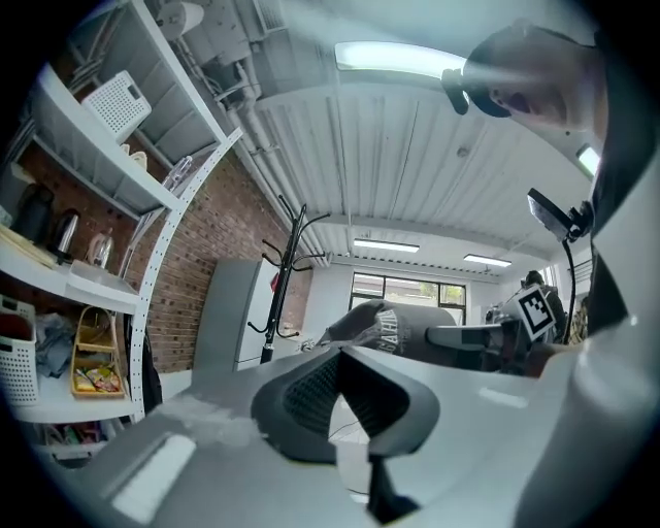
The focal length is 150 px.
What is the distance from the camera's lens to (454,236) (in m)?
2.222

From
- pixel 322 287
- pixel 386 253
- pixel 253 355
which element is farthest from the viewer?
pixel 322 287

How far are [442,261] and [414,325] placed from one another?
4304 millimetres

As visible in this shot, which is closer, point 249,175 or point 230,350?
point 230,350

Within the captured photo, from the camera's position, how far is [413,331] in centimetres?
20.3

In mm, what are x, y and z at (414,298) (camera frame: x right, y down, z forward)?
(2258, 885, 4052)

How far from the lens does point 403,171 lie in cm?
160.4

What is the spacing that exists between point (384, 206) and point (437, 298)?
3.352 metres

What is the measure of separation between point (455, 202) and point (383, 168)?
1164 mm

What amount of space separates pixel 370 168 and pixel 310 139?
2.520 feet

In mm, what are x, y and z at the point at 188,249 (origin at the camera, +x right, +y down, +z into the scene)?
(-1204, -150, 1016)

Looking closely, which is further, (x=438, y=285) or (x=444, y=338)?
(x=438, y=285)

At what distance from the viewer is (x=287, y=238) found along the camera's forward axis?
274.0 cm

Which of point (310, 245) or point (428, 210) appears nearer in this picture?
point (428, 210)

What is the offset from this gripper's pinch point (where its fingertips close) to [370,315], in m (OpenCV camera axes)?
(0.056, 0.030, 0.149)

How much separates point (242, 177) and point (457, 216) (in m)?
3.007

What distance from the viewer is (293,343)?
2.039m

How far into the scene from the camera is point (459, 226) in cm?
218.3

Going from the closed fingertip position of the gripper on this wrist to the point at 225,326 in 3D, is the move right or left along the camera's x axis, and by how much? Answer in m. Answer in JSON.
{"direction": "left", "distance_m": 0.867}

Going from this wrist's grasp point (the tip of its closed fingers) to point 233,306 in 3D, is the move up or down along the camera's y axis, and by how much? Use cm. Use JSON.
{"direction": "down", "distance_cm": 26.4}

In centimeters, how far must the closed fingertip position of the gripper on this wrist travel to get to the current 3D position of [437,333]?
16.1

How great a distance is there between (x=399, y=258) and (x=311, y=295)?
99.06 inches

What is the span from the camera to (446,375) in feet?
0.200

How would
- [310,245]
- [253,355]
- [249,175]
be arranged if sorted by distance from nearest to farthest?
[253,355], [249,175], [310,245]

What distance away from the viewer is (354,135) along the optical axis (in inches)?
51.78

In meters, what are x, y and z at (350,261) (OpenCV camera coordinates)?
(0.454, -0.153, 4.214)

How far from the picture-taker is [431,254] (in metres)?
3.334
